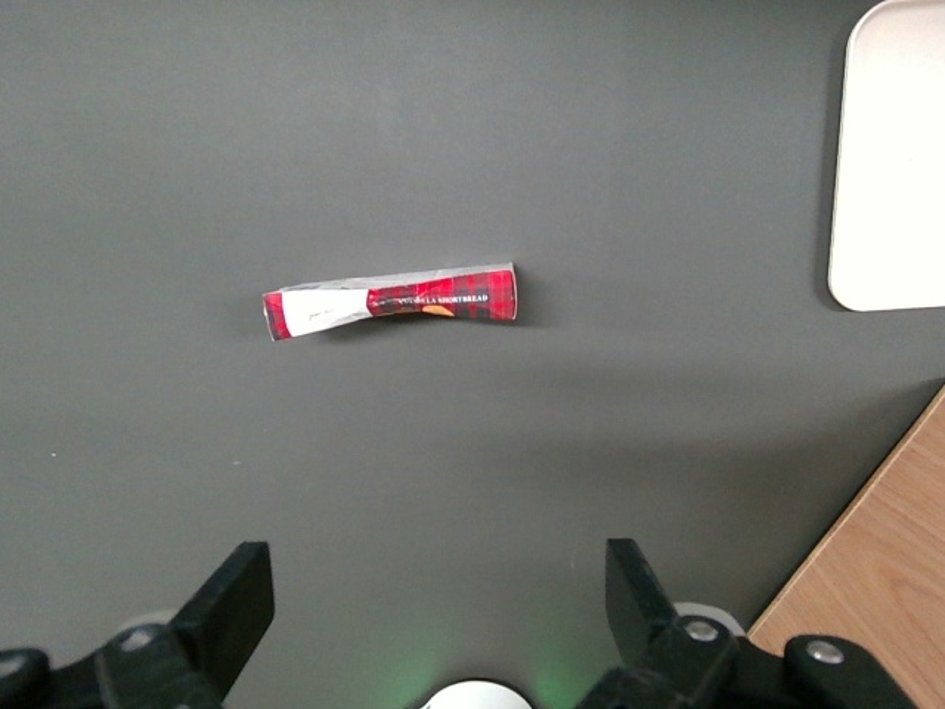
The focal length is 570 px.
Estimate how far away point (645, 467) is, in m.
0.608
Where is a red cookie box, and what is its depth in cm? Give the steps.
Pixel: (392, 302)
Opposite edges: (265, 312), (516, 291)
Span in pixels = √((516 - 265)² + (312 - 291)²) = 252 px
Physical span ≈ 21.1 cm
Depth = focal length × physical span / span in pixels = 570 × 21.1 / 252 = 47.7 cm
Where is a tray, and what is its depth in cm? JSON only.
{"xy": [897, 148], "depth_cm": 51.5}
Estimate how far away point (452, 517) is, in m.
0.636
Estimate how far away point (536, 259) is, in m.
0.558
